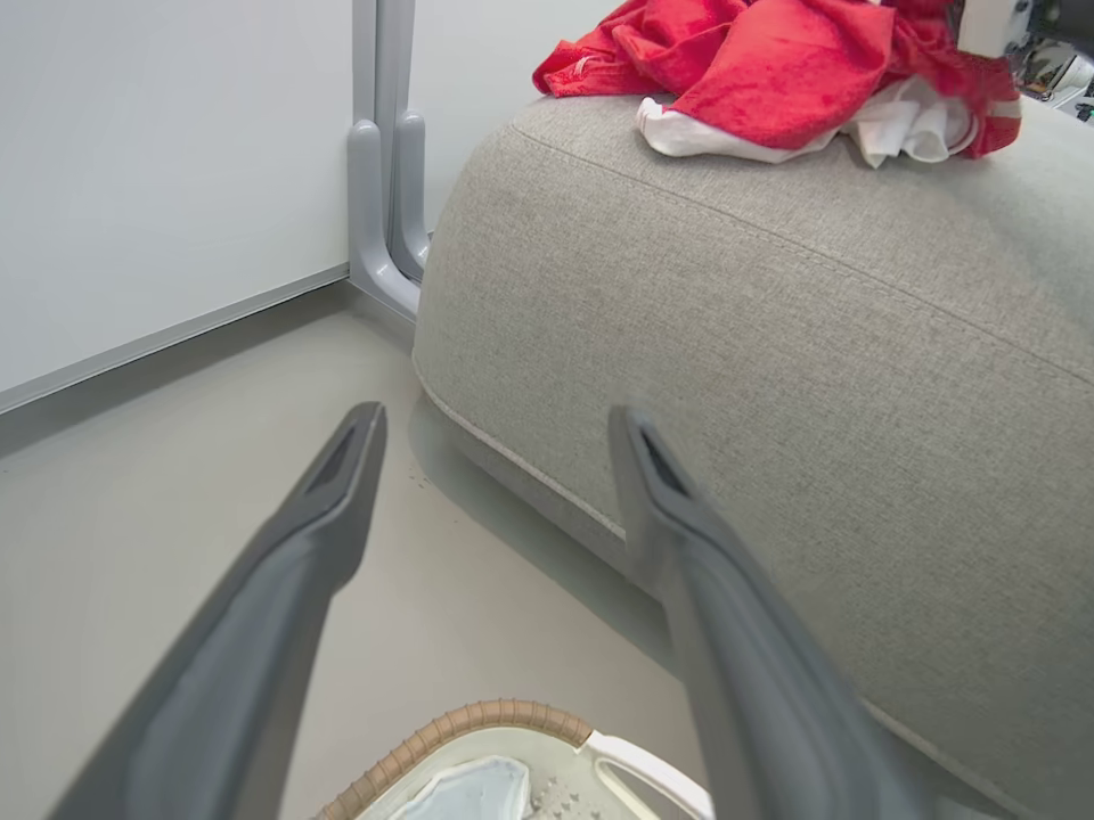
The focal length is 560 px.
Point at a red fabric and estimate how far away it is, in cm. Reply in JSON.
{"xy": [770, 66], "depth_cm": 28.3}
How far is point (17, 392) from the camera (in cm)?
46.9
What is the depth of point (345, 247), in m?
0.666
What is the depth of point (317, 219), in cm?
61.2
